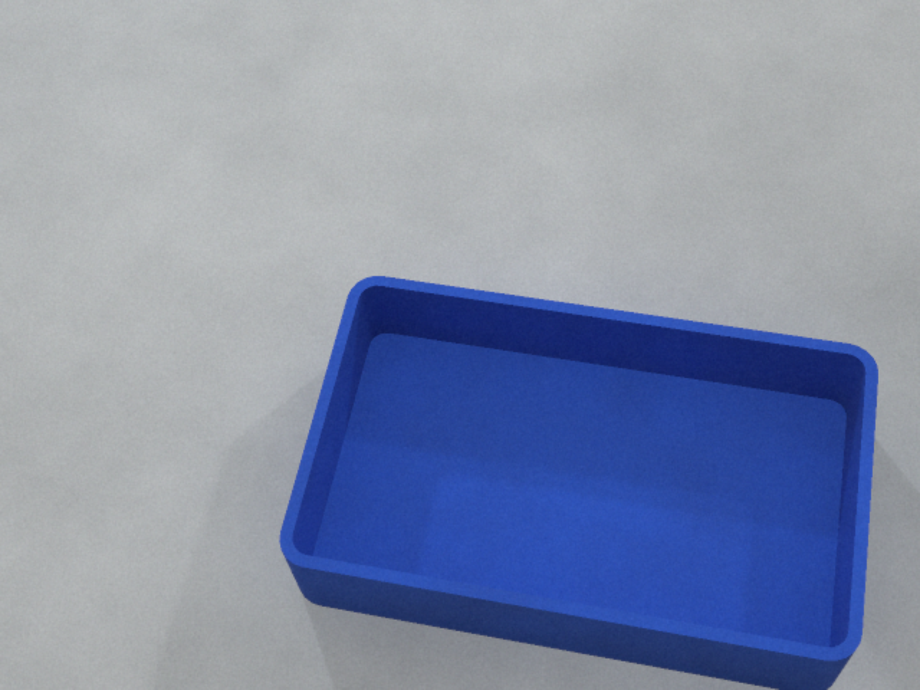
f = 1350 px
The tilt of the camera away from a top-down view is 30 deg.
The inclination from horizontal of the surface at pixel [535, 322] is 90 deg.
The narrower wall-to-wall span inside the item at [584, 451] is 8 centimeters.
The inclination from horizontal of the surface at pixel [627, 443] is 0 deg.
